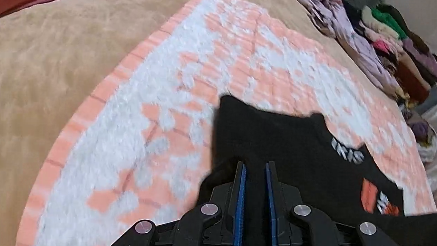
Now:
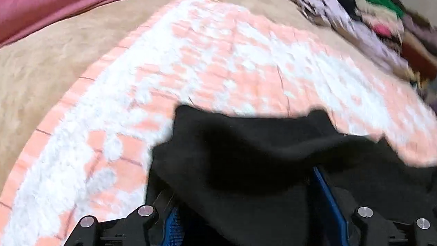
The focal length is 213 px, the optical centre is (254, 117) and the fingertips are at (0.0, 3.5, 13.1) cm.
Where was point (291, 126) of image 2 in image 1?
[298, 124]
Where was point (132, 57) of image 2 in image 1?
[175, 43]
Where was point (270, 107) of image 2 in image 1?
[282, 106]
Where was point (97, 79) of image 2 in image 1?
[146, 59]
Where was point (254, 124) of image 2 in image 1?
[273, 118]
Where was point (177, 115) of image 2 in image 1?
[223, 103]
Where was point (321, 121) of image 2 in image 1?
[320, 124]
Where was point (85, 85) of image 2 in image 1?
[136, 62]
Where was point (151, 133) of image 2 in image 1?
[197, 113]
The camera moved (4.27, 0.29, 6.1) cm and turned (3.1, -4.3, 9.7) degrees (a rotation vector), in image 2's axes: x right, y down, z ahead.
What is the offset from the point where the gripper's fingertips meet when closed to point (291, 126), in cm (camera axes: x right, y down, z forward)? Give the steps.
Same point in image 1: (298, 124)
Lens distortion: small
With the camera's turn undone = (298, 124) rotated by (-3.1, 4.3, -9.7) degrees = (317, 127)
Shift in x = 317 - 291 = 26 px
Pixels from centre = 317 - 254 = 63 px
Depth = (focal length * move right - pixels from centre * move ahead) / shift = (213 * 4.27 - 63 * 6.1) / 26 = (909.51 - 384.3) / 26 = 525.21 / 26 = 20.2 cm
Right of the camera = (x - centre x) * depth / focal length = (291 - 254) * 20.2 / 213 = 3.5 cm
Down from the camera = (y - centre y) * depth / focal length = (126 - 117) * 20.2 / 213 = 0.9 cm
From the fingertips = (right, down, depth) - fingertips = (3.5, 0.9, 20.2) - (0.0, 3.5, 13.1) = (3.5, -2.6, 7.1) cm
Between the fingers? no
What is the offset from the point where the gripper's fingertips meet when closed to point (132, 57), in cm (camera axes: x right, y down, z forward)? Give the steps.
Same point in image 1: (175, 43)
Lens distortion: too large to triangulate
Depth ~ 21.6 cm
Right of the camera ~ -14.4 cm
Down from the camera ~ -7.1 cm
From the fingertips = (right, down, depth) - fingertips = (-14.4, -7.1, 21.6) - (0.0, 3.5, 13.1) = (-14.4, -10.6, 8.5) cm
Between the fingers? no
